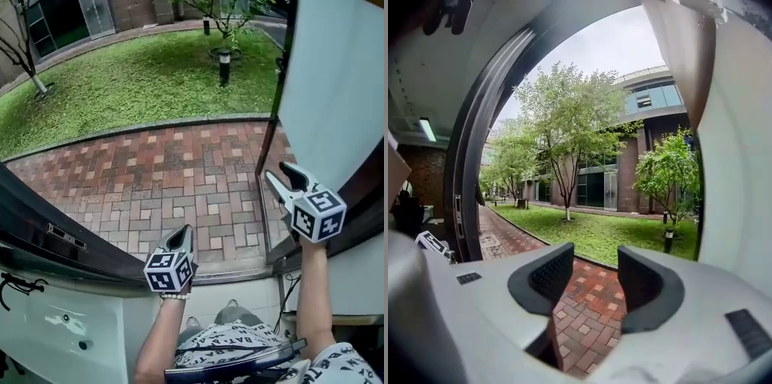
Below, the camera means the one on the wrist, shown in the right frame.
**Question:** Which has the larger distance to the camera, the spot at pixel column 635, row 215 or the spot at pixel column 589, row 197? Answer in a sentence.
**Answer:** That would be the spot at pixel column 589, row 197.

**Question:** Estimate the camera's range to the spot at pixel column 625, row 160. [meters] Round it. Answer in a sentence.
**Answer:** I'd estimate 6.2 metres.

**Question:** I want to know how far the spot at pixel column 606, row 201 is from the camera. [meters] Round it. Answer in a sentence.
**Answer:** It's 7.1 metres away.

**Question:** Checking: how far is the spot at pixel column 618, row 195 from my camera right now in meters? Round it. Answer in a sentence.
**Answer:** I'd say 6.5 metres.

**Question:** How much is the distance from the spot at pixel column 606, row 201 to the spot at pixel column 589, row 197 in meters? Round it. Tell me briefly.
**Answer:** 1.4 metres or so.

